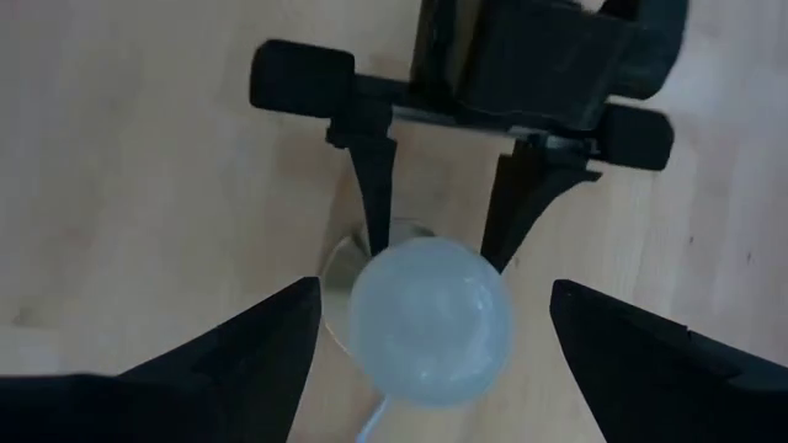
Can the hand, opened 5 in, get around the bulb?
Answer: Yes.
Need depth of the bulb from the camera. Use a full sentence.
Answer: The bulb lies at roughly 5.1 in from the camera.
